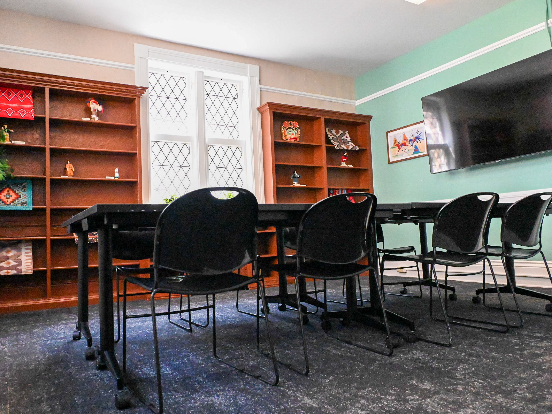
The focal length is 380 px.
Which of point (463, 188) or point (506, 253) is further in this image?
point (463, 188)

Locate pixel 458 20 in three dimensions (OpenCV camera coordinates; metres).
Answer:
(2.12, -2.17, 4.46)

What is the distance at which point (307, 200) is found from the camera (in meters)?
5.49

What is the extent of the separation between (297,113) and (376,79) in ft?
4.81

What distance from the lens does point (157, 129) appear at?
4.66 meters

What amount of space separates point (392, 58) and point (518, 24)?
1.68 metres

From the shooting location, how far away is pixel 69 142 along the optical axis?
13.3ft

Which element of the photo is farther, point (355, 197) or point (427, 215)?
point (355, 197)

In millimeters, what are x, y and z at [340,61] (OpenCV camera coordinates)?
(926, -2074, 5477)

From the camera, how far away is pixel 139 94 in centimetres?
423

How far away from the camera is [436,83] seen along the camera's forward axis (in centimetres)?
488

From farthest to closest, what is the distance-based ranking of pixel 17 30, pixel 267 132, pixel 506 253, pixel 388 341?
pixel 267 132 → pixel 17 30 → pixel 506 253 → pixel 388 341

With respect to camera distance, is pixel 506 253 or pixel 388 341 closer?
pixel 388 341

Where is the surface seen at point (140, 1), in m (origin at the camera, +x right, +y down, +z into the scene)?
(-1.35, -2.06, 3.85)

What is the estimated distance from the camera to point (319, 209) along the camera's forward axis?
5.79 ft

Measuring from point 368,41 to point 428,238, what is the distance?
103 inches

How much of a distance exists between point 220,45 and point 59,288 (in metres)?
3.36

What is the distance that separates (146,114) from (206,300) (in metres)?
2.30

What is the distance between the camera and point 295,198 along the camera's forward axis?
5.39 m

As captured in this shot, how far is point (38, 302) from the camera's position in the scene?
357cm

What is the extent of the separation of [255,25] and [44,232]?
3.18 m

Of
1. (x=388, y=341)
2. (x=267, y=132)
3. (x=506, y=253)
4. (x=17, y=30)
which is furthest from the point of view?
(x=267, y=132)

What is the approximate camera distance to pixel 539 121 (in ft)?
12.4
